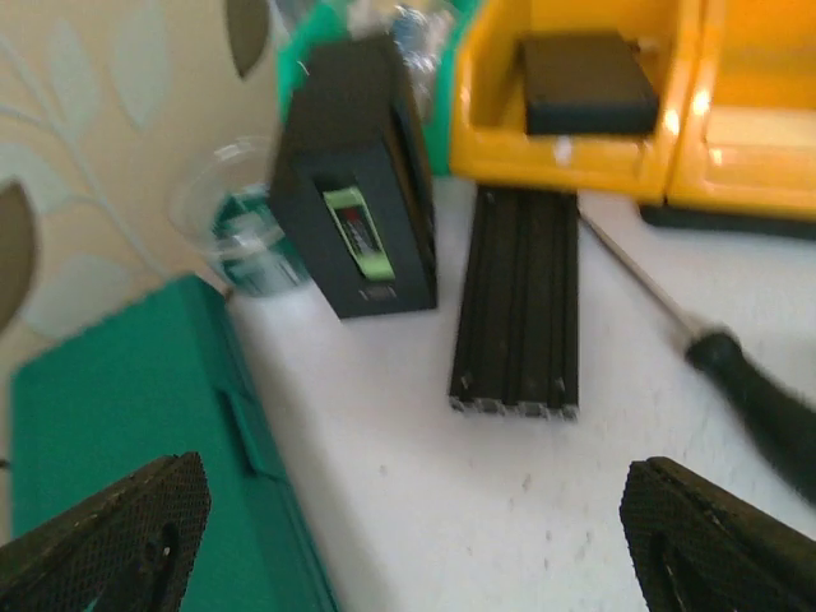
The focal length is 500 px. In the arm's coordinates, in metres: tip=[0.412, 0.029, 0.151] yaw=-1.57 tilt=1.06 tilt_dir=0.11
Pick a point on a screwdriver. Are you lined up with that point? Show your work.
Screwdriver: at (780, 421)
Where the gripper would land if lowered vertically: (484, 576)
Error right in the image ≈ 0.124 m
Error up in the image ≈ 0.049 m
Image right, in the arm's axes = (cos(yaw), sin(yaw)) = (cos(-1.57), sin(-1.57)) = (0.001, -1.000)
Image up, in the arm's axes = (-sin(yaw), cos(yaw)) = (1.000, 0.001)
Move = error right * image right + error up * image up = 0.124 * (0.001, -1.000) + 0.049 * (1.000, 0.001) = (0.049, -0.124) m
New position = tip + move = (0.412, 0.029) + (0.049, -0.124) = (0.461, -0.095) m
Length of the move = sqrt(0.049^2 + (-0.124)^2) = 0.133 m
Lined up (within 0.02 m)? 0.133 >= 0.02, so no
